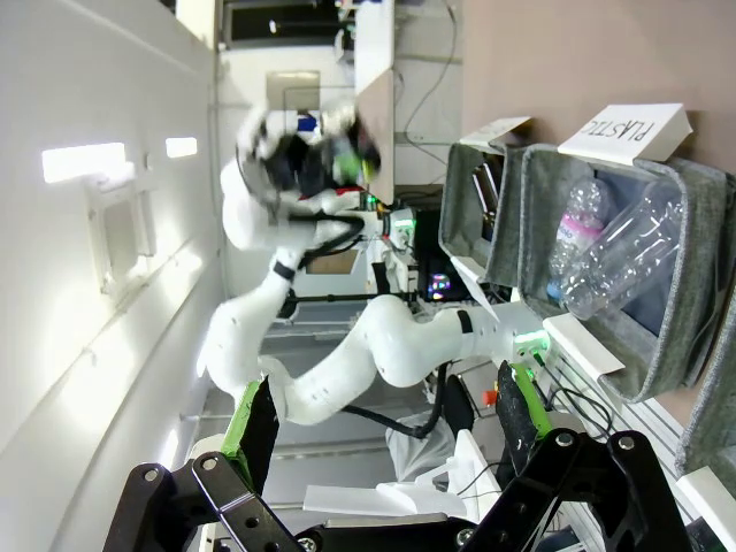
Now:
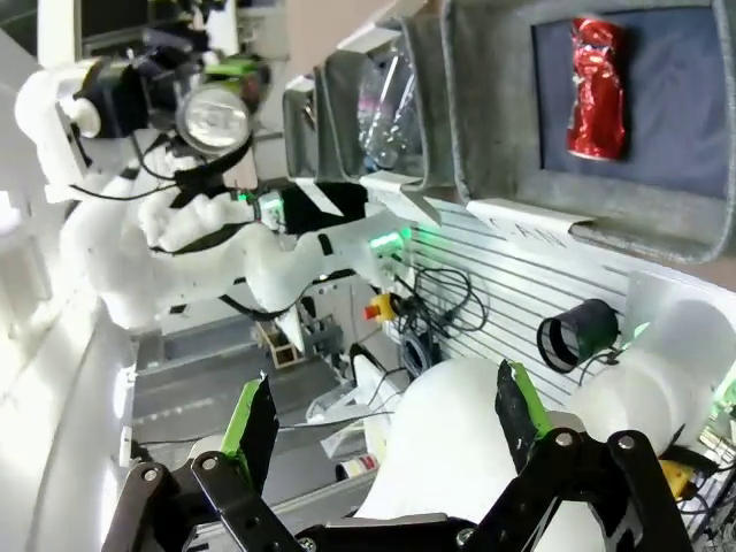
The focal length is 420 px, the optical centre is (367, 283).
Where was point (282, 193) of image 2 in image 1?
[416, 214]
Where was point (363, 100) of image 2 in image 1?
[572, 221]
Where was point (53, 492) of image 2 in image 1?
[112, 448]
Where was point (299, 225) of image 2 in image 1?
[427, 251]
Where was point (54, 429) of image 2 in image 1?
[128, 386]
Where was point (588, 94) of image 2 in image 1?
out of view
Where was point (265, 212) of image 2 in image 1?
[394, 229]
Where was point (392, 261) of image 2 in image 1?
[533, 360]
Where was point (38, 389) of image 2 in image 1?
[121, 345]
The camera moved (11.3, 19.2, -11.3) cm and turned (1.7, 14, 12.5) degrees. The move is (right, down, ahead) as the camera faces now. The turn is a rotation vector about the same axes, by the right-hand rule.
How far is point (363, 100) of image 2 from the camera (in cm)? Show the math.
In image 1: (572, 221)
Lens distortion: too large to triangulate
Estimated depth ≈ 64.4 cm
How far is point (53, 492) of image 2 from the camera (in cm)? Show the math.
In image 1: (112, 448)
Lens distortion: too large to triangulate
Estimated depth ≈ 179.5 cm
